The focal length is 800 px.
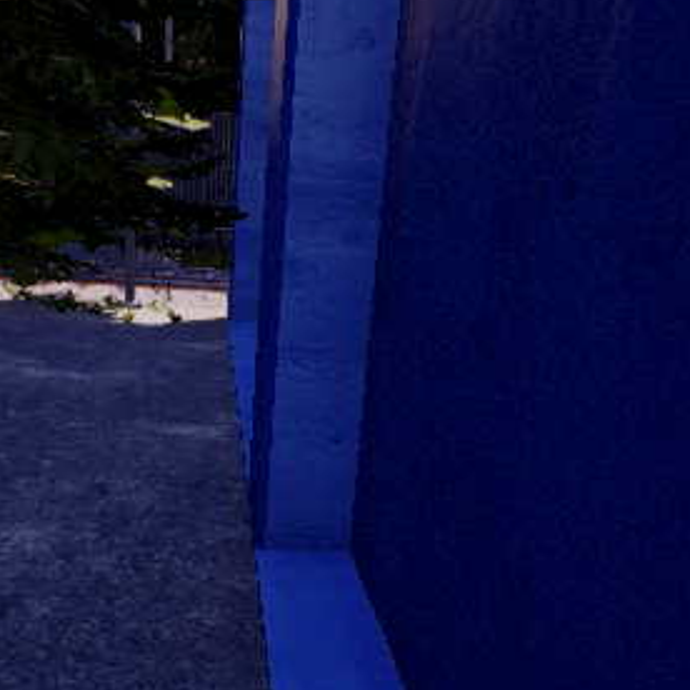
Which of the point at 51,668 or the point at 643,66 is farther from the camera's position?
the point at 51,668

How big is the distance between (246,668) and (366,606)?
735 millimetres

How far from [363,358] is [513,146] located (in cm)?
192

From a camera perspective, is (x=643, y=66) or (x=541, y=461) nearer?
(x=643, y=66)

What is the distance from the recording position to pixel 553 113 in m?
1.99

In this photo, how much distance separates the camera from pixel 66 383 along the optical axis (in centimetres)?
796

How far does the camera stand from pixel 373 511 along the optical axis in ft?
11.9

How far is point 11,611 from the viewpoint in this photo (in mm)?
3277

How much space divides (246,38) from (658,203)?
1280cm

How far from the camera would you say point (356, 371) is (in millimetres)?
4023

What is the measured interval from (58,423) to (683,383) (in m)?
5.87

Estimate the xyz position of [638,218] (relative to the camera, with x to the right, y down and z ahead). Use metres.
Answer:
(0.54, -0.22, 1.55)

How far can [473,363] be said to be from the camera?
2408mm

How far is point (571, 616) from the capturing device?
165 centimetres

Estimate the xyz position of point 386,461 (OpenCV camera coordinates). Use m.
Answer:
(0.17, 0.52, 3.45)

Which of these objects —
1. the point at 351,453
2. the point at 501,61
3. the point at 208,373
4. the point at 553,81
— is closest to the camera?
the point at 553,81

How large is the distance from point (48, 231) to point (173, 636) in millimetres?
12918

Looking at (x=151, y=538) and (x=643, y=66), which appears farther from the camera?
(x=151, y=538)

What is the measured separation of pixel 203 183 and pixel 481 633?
19.4 m

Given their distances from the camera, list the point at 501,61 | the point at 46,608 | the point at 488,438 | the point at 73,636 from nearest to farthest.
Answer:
the point at 488,438 → the point at 501,61 → the point at 73,636 → the point at 46,608

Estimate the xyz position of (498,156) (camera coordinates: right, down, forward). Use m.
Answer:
(0.42, -0.51, 2.35)

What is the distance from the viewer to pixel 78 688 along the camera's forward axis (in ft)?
9.05

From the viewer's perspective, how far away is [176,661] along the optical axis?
301 centimetres
